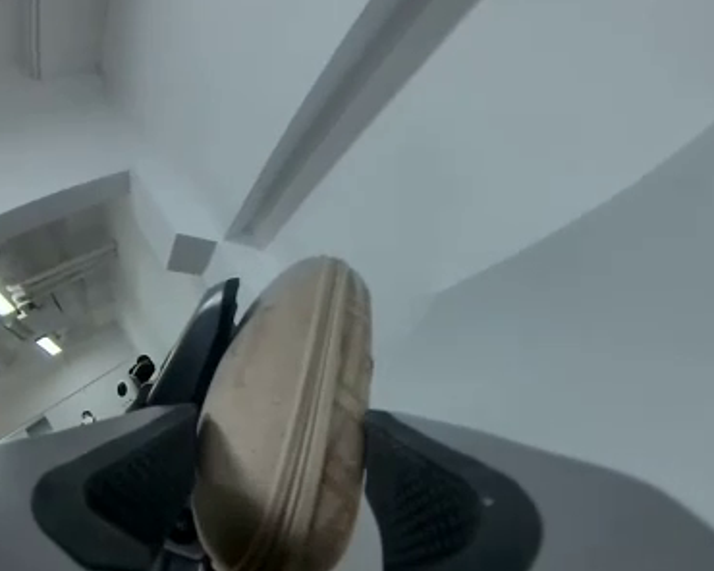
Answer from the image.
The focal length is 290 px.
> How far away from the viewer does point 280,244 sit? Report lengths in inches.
About 54.9 inches
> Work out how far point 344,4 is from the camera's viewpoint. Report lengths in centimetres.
About 59.2 centimetres
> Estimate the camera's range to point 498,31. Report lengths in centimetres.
About 60.1 centimetres
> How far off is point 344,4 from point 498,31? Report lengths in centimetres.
About 40.4 centimetres
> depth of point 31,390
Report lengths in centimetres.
About 339.9 centimetres
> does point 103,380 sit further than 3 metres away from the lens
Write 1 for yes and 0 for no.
1
